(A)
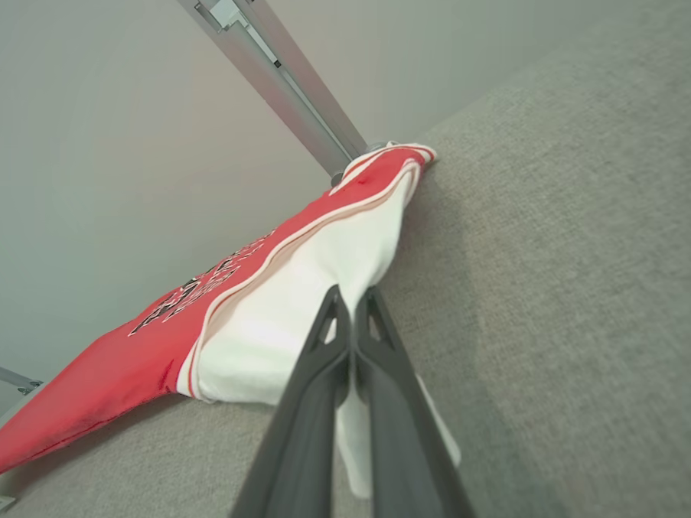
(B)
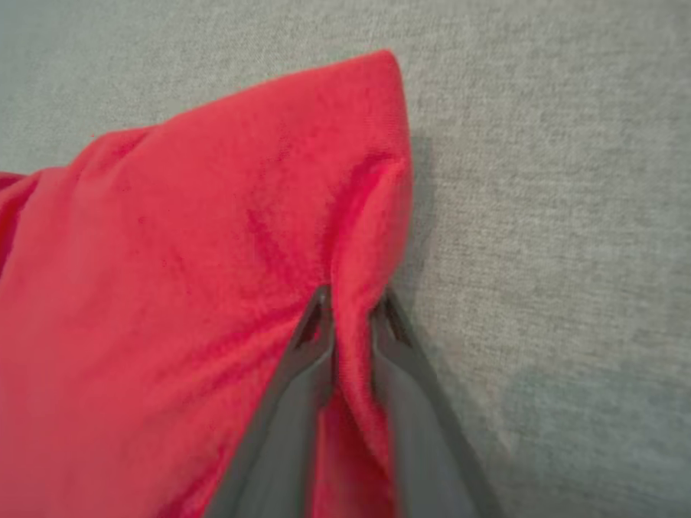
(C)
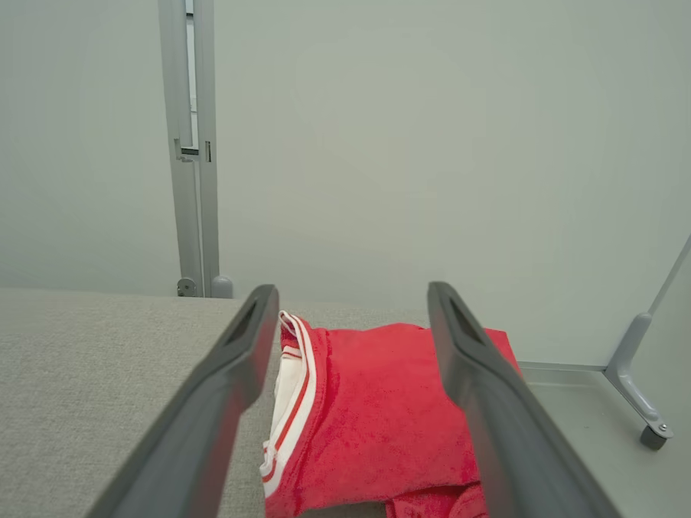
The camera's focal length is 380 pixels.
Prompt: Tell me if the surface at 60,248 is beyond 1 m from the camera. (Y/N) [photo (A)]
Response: N

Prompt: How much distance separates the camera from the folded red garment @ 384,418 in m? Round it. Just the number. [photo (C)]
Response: 0.25

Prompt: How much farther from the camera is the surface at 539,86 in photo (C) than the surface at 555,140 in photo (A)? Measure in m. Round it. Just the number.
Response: 0.47

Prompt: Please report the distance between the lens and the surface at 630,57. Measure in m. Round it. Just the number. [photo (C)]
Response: 0.63

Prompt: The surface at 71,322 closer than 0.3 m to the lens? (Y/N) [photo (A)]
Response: N

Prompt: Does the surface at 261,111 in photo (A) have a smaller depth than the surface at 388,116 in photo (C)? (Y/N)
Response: Y

